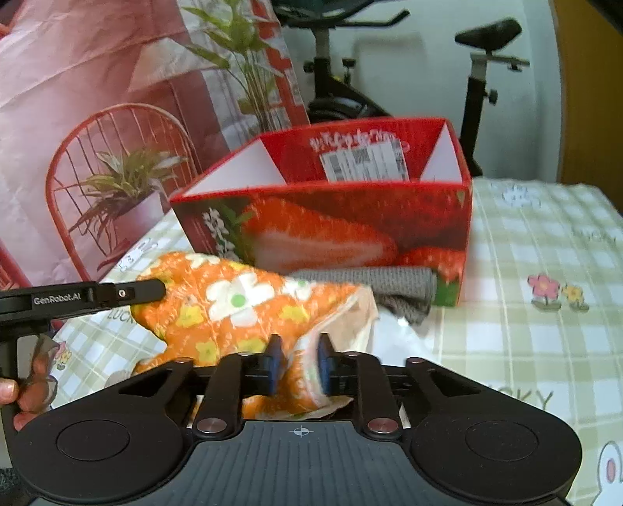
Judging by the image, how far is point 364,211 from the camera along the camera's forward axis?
223 millimetres

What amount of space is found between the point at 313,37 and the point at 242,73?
0.499 meters

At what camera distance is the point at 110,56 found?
42.6 cm

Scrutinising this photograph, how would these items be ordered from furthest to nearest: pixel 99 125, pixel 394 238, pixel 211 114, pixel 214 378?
1. pixel 211 114
2. pixel 99 125
3. pixel 394 238
4. pixel 214 378

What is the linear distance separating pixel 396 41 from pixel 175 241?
1.209m

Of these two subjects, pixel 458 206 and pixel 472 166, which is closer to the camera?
pixel 458 206

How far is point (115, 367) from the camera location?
30.7cm

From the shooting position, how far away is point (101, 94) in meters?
0.454

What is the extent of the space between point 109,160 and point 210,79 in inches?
14.82

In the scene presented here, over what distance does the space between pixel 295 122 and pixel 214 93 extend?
363 millimetres

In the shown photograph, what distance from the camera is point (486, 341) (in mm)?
213

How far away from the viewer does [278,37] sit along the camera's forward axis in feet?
2.589

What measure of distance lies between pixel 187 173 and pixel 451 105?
1.086 meters

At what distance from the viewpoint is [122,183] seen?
0.573 m

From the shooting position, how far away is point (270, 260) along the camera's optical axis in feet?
1.004

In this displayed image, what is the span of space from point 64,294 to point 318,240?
0.210m

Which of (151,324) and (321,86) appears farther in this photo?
(321,86)

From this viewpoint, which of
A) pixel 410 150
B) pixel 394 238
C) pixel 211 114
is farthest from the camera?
pixel 211 114

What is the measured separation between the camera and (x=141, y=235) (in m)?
0.649

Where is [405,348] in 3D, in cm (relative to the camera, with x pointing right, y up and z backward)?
(8.3, -5.9, -20.8)

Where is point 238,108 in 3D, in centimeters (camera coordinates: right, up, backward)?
(-18.2, 50.5, -78.1)

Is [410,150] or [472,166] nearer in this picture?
[410,150]

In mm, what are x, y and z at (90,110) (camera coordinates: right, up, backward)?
(-463, 360, -447)
